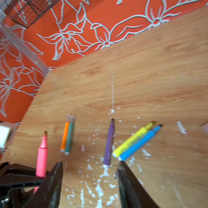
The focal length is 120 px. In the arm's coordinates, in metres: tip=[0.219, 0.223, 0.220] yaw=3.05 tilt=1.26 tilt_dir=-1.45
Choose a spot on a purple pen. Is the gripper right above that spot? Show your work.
Purple pen: pixel (109, 144)
Going straight down, the gripper lands at: (148, 192)
Offset right in the image ≈ -0.062 m
Offset up in the image ≈ 0.098 m
Image right, in the arm's axes = (cos(yaw), sin(yaw)) = (cos(3.05), sin(3.05)) = (-0.996, 0.091)
Image up, in the arm's axes = (-sin(yaw), cos(yaw)) = (-0.091, -0.996)
Move = offset right × image right + offset up × image up = -0.062 × (-0.996, 0.091) + 0.098 × (-0.091, -0.996) = (0.053, -0.103) m
Target = tip + move = (0.219, 0.223) + (0.053, -0.103) = (0.272, 0.120) m
Length of the move = √(0.053² + (-0.103)²) = 0.116 m
Lined up (within 0.02 m)? 0.116 ≥ 0.02, so no
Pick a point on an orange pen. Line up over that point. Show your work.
Orange pen: pixel (65, 136)
Going straight down, the gripper lands at: (148, 192)
Offset right in the image ≈ -0.219 m
Offset up in the image ≈ 0.156 m
Image right, in the arm's axes = (cos(yaw), sin(yaw)) = (cos(3.05), sin(3.05)) = (-0.996, 0.091)
Image up, in the arm's axes = (-sin(yaw), cos(yaw)) = (-0.091, -0.996)
Move = offset right × image right + offset up × image up = -0.219 × (-0.996, 0.091) + 0.156 × (-0.091, -0.996) = (0.204, -0.175) m
Target = tip + move = (0.219, 0.223) + (0.204, -0.175) = (0.423, 0.048) m
Length of the move = √(0.204² + (-0.175)²) = 0.269 m
Already lined up (within 0.02 m)? 0.269 ≥ 0.02, so no
